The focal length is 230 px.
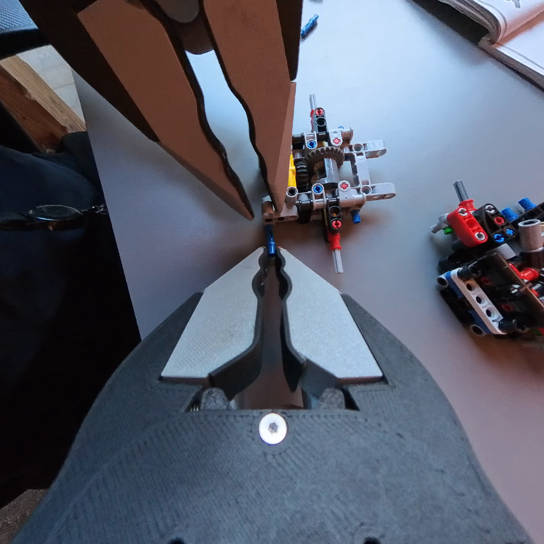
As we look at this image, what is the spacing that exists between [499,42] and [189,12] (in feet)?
0.831

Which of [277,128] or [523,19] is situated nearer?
[277,128]

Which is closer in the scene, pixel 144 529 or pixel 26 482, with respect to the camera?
pixel 144 529

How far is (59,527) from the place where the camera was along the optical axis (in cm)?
3.8

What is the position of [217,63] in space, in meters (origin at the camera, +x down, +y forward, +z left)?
(-0.188, 0.205, 0.049)

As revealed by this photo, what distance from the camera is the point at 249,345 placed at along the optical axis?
0.073m

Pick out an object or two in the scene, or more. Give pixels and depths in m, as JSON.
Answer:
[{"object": "blue pin", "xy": [270, 239], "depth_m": 0.149}]

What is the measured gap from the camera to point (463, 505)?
0.040 meters

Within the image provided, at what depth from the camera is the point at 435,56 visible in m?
0.195

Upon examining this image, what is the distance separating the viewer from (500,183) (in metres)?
0.163

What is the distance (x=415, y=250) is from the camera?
0.154 metres

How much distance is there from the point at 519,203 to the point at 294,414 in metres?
0.208

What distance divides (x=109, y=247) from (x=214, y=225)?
0.132 m

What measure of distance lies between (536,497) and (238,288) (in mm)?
186

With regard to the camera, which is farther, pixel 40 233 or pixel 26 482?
pixel 26 482

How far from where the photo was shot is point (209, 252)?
0.160 meters

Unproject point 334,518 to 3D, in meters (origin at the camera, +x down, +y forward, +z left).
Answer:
(0.042, 0.038, -0.011)

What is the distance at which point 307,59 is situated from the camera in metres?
0.201
